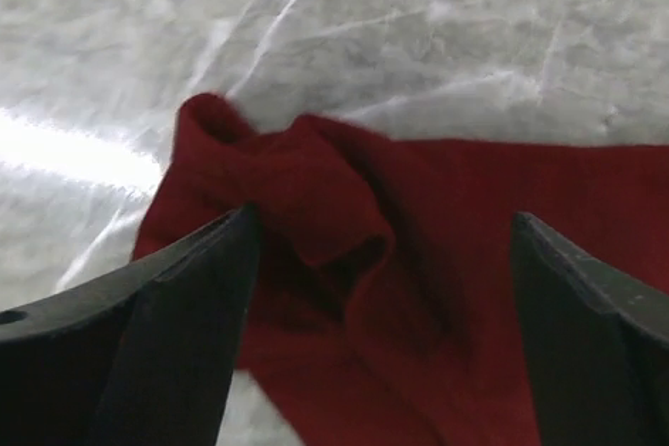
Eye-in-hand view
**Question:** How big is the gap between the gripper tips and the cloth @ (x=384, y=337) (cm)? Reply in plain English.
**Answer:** Measured from the fingertips, the cloth @ (x=384, y=337) is 7.1 centimeters away.

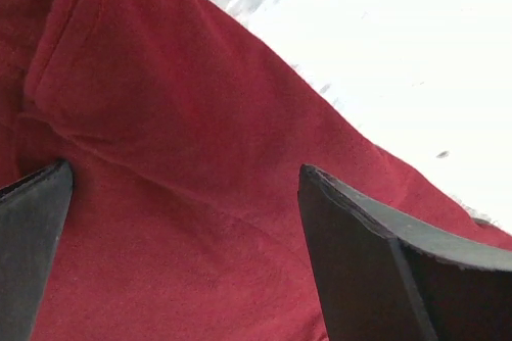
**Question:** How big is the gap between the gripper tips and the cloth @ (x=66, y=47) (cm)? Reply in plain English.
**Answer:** Measured from the fingertips, the cloth @ (x=66, y=47) is 6.0 centimeters away.

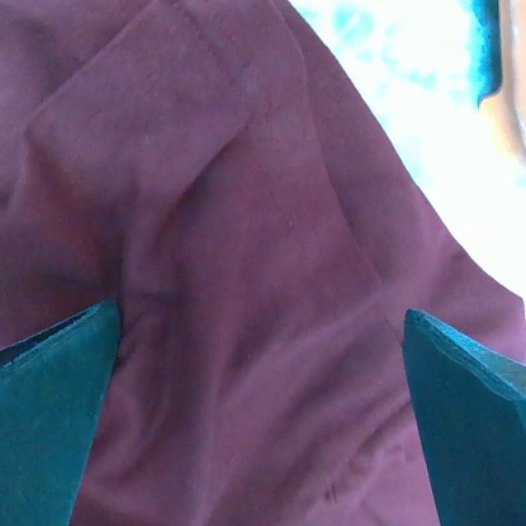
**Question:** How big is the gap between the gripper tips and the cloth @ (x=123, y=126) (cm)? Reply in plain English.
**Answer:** Measured from the fingertips, the cloth @ (x=123, y=126) is 6.7 centimeters away.

